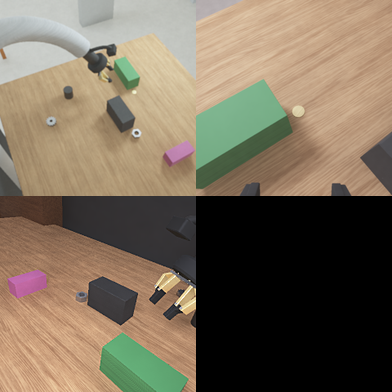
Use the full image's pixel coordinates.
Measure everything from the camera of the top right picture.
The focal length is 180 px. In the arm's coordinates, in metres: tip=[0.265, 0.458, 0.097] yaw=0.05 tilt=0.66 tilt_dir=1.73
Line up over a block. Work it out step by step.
Block: at (224, 137)
Going straight down, the gripper lands at: (303, 192)
Gap right in the picture ≈ -0.079 m
Gap up in the picture ≈ 0.051 m
Picture right, in the arm's axes = (cos(yaw), sin(yaw)) = (cos(0.05), sin(0.05)) = (0.999, 0.050)
Picture up, in the arm's axes = (-sin(yaw), cos(yaw)) = (-0.050, 0.999)
Move = gap right * picture right + gap up * picture up = -0.079 * (0.999, 0.050) + 0.051 * (-0.050, 0.999) = (-0.081, 0.047) m
Goal = tip + move = (0.265, 0.458) + (-0.081, 0.047) = (0.184, 0.505) m
Length of the move = sqrt((-0.081)^2 + 0.047^2) = 0.094 m
Lined up before moving (within 0.02 m)? 0.094 >= 0.02, so no
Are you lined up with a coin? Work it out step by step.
Coin: at (298, 111)
Going straight down, the gripper lands at: (303, 192)
Gap right in the picture ≈ -0.006 m
Gap up in the picture ≈ 0.104 m
Picture right, in the arm's axes = (cos(yaw), sin(yaw)) = (cos(0.05), sin(0.05)) = (0.999, 0.050)
Picture up, in the arm's axes = (-sin(yaw), cos(yaw)) = (-0.050, 0.999)
Move = gap right * picture right + gap up * picture up = -0.006 * (0.999, 0.050) + 0.104 * (-0.050, 0.999) = (-0.011, 0.104) m
Goal = tip + move = (0.265, 0.458) + (-0.011, 0.104) = (0.254, 0.562) m
Length of the move = sqrt((-0.011)^2 + 0.104^2) = 0.105 m
Lined up (within 0.02 m)? 0.105 >= 0.02, so no
